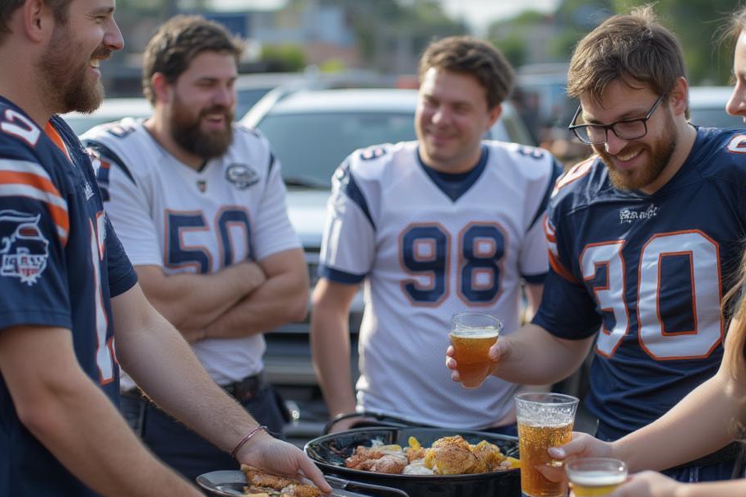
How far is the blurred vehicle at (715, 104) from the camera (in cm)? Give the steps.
Opposite edges: (689, 119), (741, 119)
Physical size ≈ 35.5 cm
Size in the image = 741 - 689 = 52 px
Focal length ≈ 1050 px
Depth = focal length · physical size / size in the image = 1050 · 35.5 / 52 = 716.8 cm
